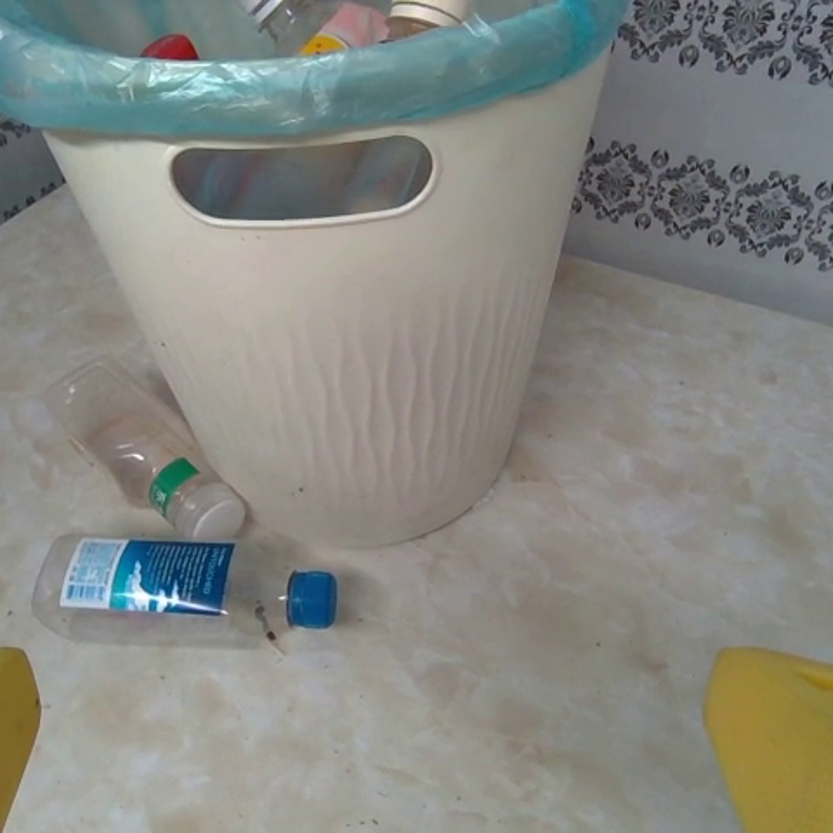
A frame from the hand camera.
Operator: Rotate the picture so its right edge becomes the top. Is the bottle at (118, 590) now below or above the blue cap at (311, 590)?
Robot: Below
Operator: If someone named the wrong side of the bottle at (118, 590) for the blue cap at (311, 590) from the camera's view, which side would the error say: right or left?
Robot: Left
